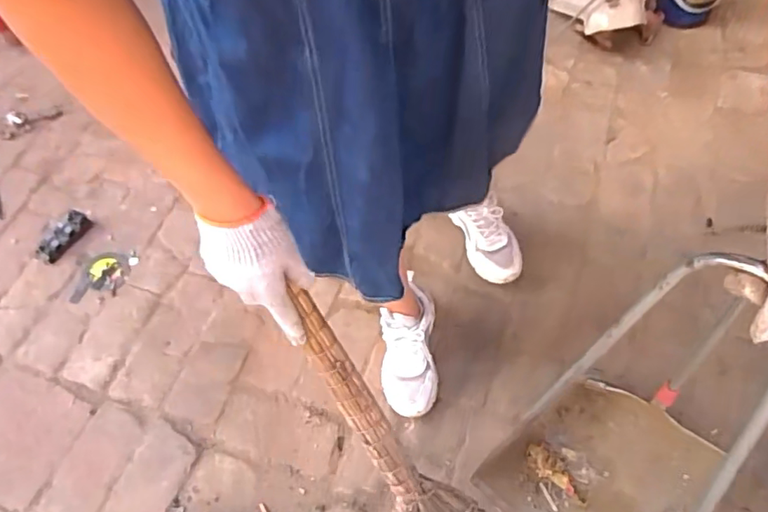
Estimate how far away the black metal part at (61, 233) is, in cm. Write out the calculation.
Edges: (39, 258), (86, 214)
Physical size ≈ 14.6 cm
Apparent size = sqrt((86 - 39)^2 + (258 - 214)^2) = 64 px
Focal length ≈ 550 px
Depth = focal length * physical size / apparent size = 550 * 14.6 / 64 = 125.5 cm
